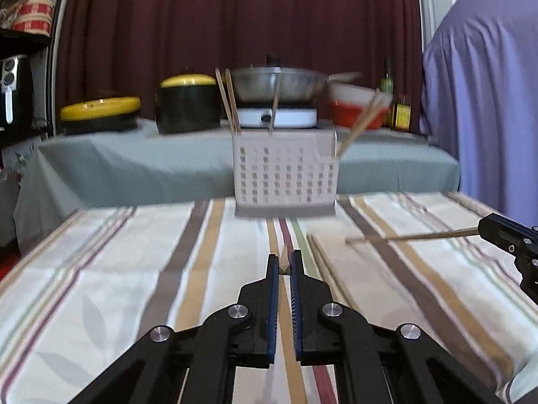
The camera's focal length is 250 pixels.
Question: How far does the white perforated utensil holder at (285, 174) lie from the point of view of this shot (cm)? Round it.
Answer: 42 centimetres.

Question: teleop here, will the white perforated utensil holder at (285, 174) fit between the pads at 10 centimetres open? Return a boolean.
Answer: false

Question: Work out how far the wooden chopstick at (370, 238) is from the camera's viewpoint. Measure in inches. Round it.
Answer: Roughly 15 inches.

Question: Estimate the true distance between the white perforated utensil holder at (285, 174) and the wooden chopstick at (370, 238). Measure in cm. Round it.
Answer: roughly 17 centimetres

